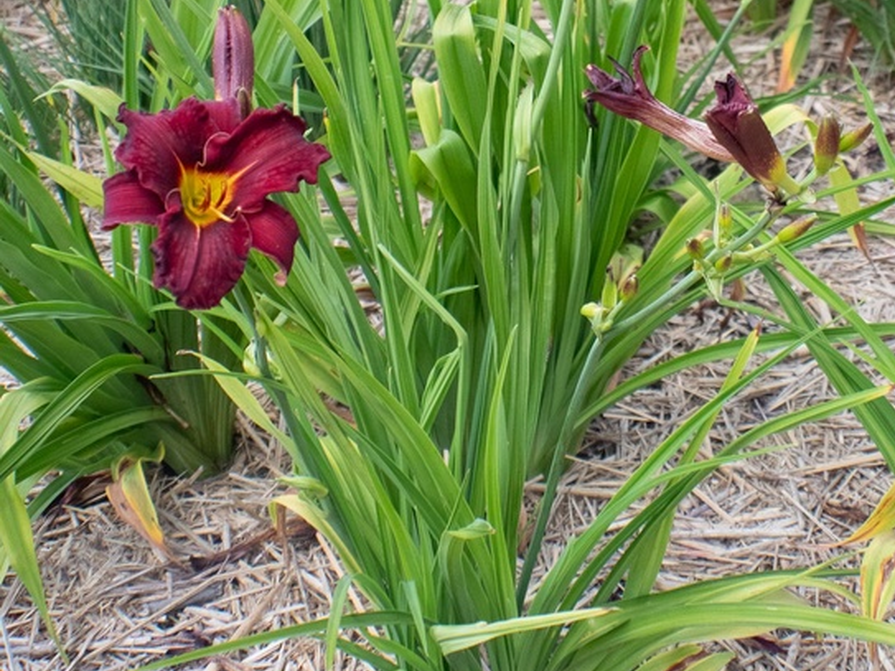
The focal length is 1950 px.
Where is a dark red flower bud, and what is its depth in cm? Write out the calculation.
Location: (747, 136)
Opposite edges: (716, 84), (780, 188)
Span in the image = √((780 - 716)² + (188 - 84)²) = 122 px
Actual span ≈ 6.8 cm
Depth = focal length × actual span / span in the image = 1950 × 6.8 / 122 = 108.7 cm
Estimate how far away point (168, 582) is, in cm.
139.3
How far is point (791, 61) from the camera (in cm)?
186.3
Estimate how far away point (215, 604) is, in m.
1.378
